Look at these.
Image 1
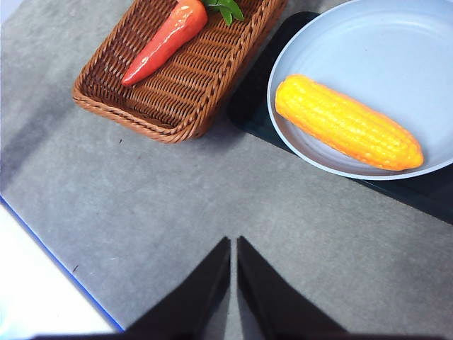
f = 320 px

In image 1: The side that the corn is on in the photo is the right.
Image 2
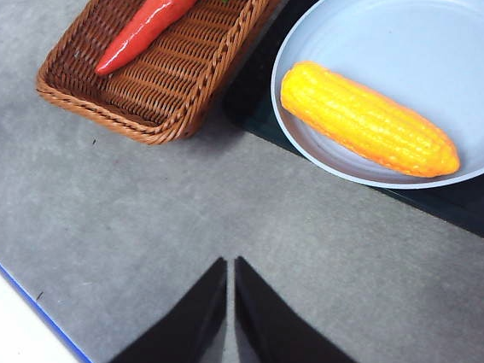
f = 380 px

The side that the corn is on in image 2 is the right.
